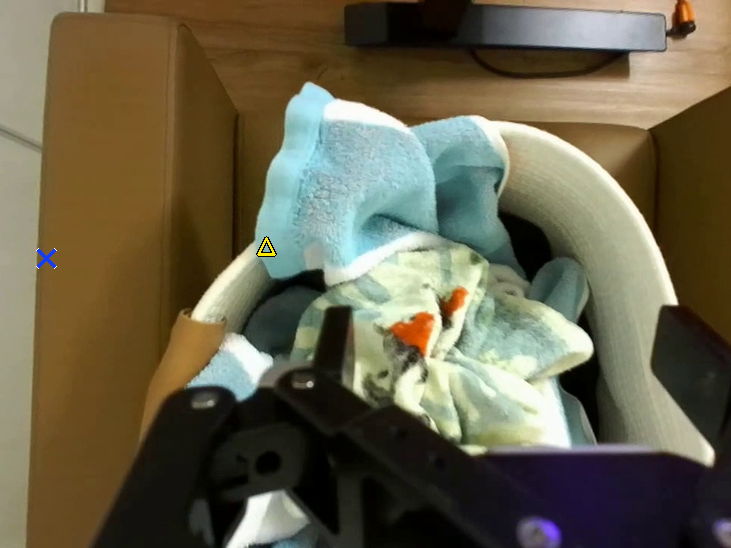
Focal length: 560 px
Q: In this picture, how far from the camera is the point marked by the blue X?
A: 451 millimetres
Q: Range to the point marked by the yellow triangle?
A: 345 millimetres
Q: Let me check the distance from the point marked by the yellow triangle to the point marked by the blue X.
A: 215 millimetres
